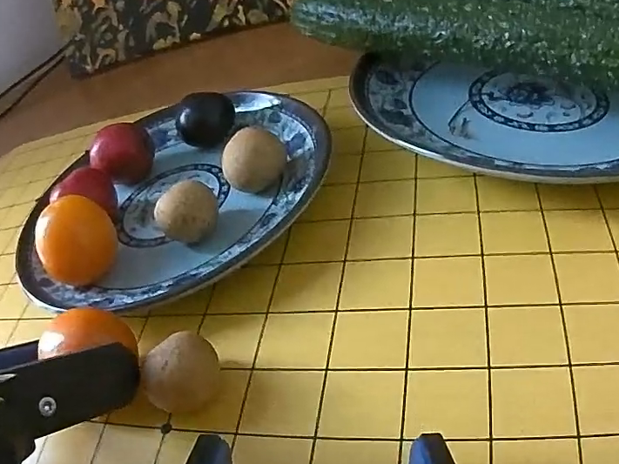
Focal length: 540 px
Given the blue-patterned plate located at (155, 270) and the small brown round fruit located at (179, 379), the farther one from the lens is the blue-patterned plate.
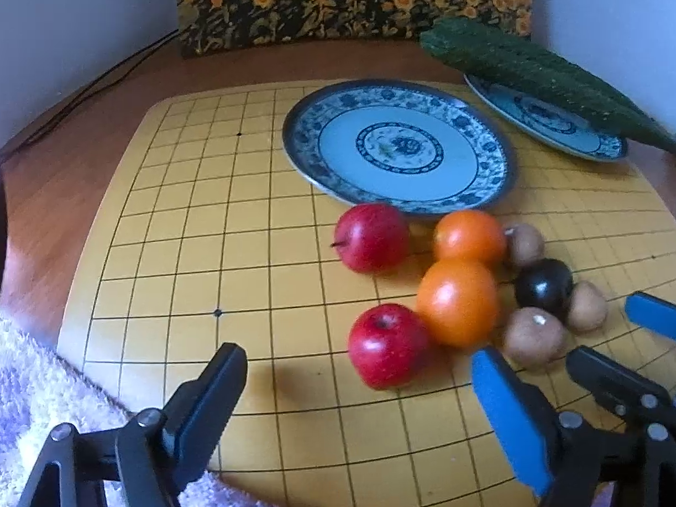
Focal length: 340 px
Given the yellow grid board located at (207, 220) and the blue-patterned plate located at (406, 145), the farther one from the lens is the blue-patterned plate.
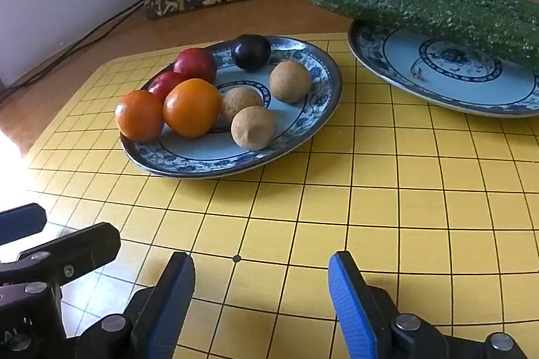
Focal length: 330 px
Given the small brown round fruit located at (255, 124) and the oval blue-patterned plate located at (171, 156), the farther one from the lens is the oval blue-patterned plate.
